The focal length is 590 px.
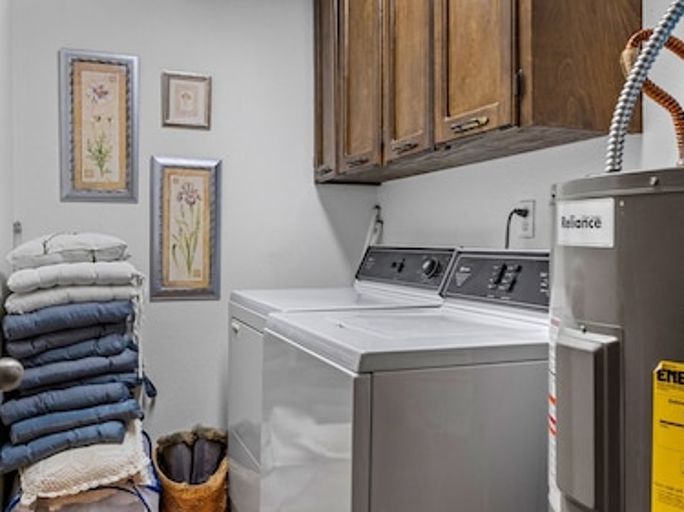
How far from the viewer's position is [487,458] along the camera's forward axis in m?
1.19

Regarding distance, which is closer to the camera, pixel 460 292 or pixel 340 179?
pixel 460 292

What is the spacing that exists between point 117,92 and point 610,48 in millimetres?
2076

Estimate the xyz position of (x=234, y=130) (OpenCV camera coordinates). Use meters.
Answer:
(-0.52, -0.61, 2.89)

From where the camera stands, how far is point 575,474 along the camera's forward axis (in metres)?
0.84

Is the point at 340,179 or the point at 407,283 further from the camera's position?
the point at 340,179

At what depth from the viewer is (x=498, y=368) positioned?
1207 millimetres

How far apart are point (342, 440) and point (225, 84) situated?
2140mm

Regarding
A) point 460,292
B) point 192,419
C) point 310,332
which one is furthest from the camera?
point 192,419

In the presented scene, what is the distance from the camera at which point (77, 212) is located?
266 centimetres

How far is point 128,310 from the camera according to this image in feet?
7.75

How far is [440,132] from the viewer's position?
73.2 inches

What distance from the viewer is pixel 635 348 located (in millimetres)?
756

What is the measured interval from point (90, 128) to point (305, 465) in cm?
196

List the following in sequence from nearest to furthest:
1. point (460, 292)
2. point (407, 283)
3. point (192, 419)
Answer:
point (460, 292)
point (407, 283)
point (192, 419)

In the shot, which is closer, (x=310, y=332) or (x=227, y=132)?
(x=310, y=332)

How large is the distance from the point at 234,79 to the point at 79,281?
4.03ft

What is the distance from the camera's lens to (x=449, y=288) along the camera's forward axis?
6.46ft

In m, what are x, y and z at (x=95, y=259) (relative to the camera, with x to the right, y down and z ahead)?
(-0.98, 0.01, 2.36)

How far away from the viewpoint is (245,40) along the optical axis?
113 inches

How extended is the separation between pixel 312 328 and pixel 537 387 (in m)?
0.53

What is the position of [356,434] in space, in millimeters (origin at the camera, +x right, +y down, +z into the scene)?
(28, 342, 1136)

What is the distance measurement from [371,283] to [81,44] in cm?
168
